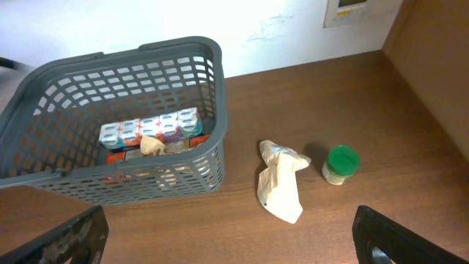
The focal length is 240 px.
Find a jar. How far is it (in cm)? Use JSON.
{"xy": [342, 161], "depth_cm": 52.4}
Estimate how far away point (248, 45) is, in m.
0.74
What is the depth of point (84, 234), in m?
0.08
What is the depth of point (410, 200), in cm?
53.9
